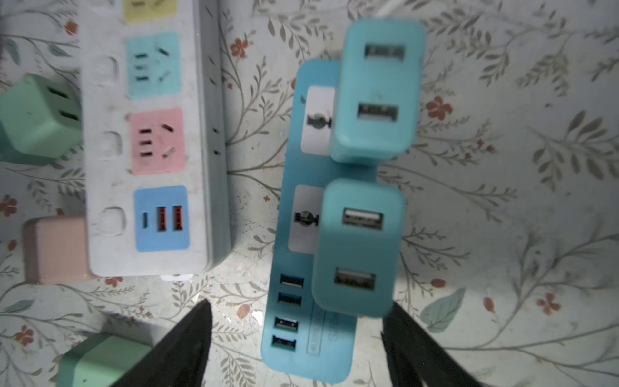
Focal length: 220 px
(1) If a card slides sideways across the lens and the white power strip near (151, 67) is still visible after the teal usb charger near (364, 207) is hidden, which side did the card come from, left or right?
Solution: right
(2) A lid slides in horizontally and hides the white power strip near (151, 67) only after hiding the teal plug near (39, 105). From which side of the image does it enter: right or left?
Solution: left
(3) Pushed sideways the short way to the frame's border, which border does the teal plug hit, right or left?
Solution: left
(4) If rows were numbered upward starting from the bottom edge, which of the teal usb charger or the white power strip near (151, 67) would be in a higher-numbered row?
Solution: the white power strip
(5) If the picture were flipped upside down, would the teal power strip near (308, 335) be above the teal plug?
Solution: yes
